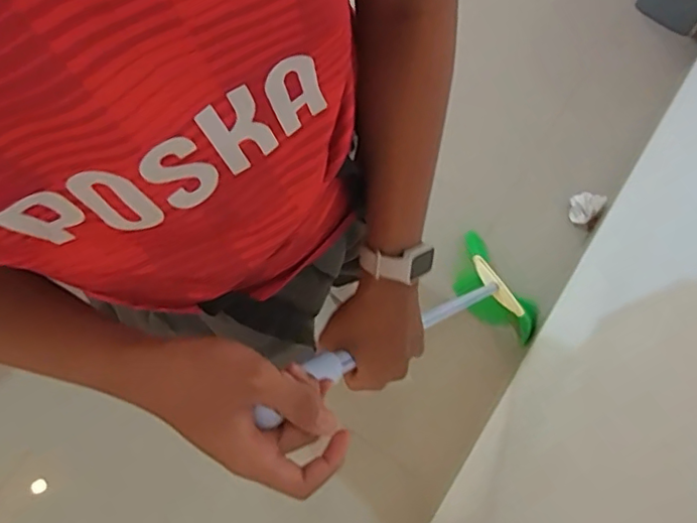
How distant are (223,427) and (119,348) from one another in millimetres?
81

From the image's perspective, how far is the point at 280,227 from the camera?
0.355m

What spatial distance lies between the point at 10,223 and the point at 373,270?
0.256 m

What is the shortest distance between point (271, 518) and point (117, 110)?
1.314 m

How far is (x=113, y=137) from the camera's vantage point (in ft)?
0.806

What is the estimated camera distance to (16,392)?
5.398 ft

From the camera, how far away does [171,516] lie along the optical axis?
1.517m

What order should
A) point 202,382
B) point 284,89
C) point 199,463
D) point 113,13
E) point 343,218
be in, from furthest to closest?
point 199,463 > point 343,218 > point 202,382 > point 284,89 > point 113,13

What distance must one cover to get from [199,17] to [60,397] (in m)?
1.662

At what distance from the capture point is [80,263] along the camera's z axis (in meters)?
0.341

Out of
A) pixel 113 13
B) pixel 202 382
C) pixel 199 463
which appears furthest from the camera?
pixel 199 463

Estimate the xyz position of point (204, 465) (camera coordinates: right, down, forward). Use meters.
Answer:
(-0.359, 0.508, 1.555)

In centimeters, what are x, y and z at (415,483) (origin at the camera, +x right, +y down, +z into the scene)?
(14.9, 47.1, 128.4)

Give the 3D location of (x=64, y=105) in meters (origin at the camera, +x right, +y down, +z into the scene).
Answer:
(-0.108, -0.061, 0.224)

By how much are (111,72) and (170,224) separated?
0.342 feet

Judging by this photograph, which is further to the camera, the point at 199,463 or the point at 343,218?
the point at 199,463

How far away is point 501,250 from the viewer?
1318mm

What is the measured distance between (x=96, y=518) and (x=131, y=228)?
1489 mm

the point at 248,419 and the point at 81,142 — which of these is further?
the point at 248,419

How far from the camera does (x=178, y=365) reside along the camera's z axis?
0.372 m

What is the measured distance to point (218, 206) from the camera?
320 mm

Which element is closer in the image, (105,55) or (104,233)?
(105,55)

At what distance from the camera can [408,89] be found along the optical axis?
0.410 meters
